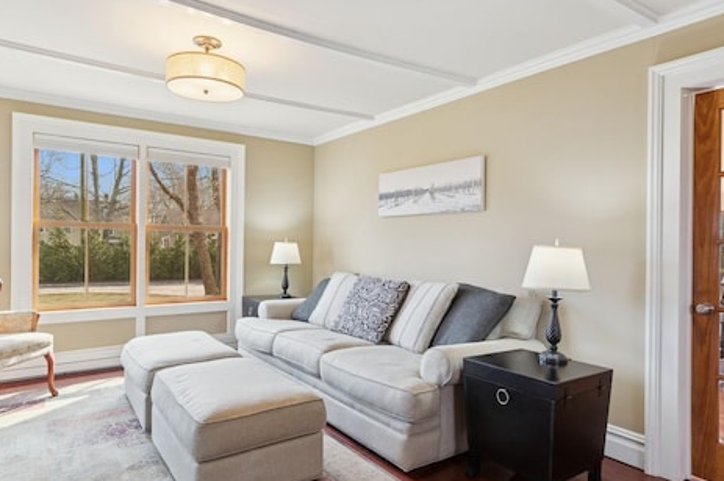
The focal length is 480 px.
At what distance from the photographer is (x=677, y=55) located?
2599 millimetres

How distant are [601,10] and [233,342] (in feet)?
14.3

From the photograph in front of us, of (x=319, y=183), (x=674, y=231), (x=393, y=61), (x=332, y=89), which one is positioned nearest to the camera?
(x=674, y=231)

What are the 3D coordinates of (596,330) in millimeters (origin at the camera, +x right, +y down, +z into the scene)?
(1388, 531, 2952)

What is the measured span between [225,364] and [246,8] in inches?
77.6

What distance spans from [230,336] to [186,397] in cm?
292

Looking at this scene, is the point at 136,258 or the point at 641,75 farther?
the point at 136,258

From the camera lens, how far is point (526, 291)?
3348 mm

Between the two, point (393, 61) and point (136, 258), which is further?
point (136, 258)

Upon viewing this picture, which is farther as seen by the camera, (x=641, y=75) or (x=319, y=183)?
(x=319, y=183)

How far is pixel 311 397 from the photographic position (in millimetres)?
2388

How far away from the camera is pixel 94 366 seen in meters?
4.33

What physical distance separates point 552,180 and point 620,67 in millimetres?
743

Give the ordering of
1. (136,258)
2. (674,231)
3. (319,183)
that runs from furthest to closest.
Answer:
(319,183) > (136,258) > (674,231)

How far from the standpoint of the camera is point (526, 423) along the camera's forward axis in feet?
7.62

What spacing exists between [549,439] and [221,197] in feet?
13.3

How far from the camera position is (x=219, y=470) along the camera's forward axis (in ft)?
6.91

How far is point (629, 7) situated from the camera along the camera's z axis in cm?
244

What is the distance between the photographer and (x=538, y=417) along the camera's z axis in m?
2.27

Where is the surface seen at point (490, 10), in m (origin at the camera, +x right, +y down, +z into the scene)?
(0.67, -1.21, 2.54)

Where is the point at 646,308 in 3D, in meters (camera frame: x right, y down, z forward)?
(1.53, 0.37, 2.70)

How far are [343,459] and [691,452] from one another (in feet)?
6.03

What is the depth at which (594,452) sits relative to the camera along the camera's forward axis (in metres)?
2.45
